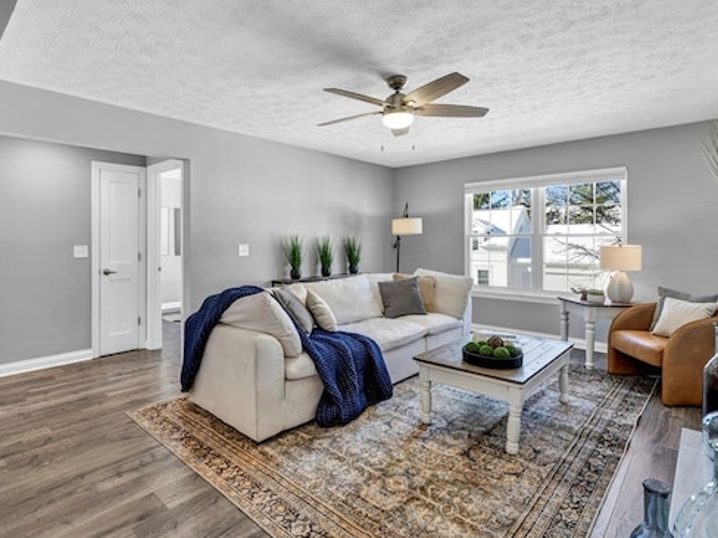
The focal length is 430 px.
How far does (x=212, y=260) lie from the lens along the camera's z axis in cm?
438

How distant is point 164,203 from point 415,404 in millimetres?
6286

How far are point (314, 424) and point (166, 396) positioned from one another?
137cm

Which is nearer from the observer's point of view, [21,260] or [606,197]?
[21,260]

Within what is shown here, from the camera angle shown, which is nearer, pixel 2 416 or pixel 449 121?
pixel 2 416

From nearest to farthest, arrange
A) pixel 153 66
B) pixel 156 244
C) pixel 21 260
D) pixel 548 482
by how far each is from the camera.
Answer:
pixel 548 482 < pixel 153 66 < pixel 21 260 < pixel 156 244

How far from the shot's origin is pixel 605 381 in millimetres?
3896

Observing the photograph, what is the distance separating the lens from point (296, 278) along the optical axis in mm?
5035

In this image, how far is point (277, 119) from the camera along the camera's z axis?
160 inches

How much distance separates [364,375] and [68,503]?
6.23 ft

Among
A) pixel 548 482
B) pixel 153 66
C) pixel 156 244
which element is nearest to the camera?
pixel 548 482

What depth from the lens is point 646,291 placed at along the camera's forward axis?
15.3 ft

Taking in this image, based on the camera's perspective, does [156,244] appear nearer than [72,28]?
No

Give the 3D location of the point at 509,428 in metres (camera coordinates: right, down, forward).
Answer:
(0.89, 0.94, 2.60)

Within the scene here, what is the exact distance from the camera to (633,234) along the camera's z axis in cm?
471

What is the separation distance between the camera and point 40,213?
13.5ft

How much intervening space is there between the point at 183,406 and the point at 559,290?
440 cm

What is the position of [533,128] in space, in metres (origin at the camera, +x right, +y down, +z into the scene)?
(1.77, -1.43, 4.48)

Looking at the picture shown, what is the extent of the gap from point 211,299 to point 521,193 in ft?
13.8

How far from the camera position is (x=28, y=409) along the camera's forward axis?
10.4 feet

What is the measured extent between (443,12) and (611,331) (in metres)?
3.29

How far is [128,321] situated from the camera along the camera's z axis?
15.9ft

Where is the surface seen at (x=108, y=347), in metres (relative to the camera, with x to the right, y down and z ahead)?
(-2.74, 0.86, 4.66)
